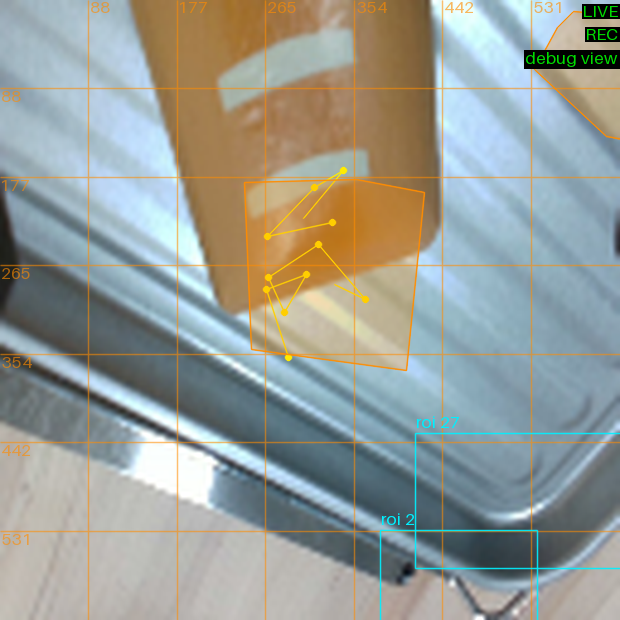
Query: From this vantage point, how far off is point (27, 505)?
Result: 28.3 centimeters.
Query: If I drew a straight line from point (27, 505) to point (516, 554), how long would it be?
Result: 21.8 centimeters.
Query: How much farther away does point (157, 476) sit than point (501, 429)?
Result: 4.6 centimeters.
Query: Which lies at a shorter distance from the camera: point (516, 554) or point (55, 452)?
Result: Point (516, 554).
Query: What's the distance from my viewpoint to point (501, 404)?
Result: 17.8 centimeters.
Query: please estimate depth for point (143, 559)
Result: 31.0 centimeters.
